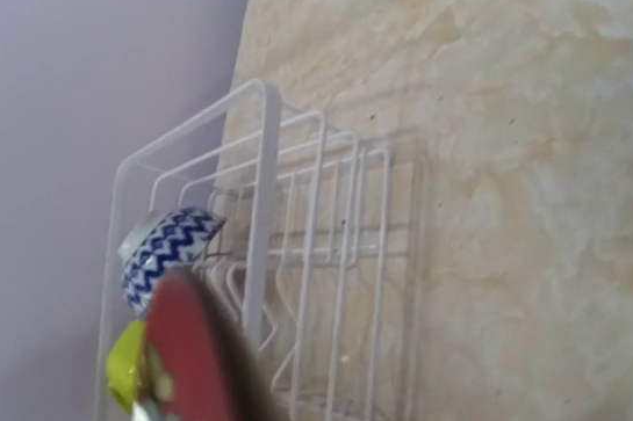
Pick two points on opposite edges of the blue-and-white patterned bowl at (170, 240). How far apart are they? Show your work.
Real size ~ 9.4 cm
Edge pixels: (122, 288), (199, 208)
Size in pixels = sqrt((199 - 122)**2 + (288 - 208)**2) = 111 px
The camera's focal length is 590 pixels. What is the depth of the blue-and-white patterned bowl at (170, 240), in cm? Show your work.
Depth = focal length * real size / size in pixels = 590 * 9.4 / 111 = 50.0 cm
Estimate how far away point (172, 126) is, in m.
0.662
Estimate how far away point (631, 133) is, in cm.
24.6
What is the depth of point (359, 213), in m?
0.414
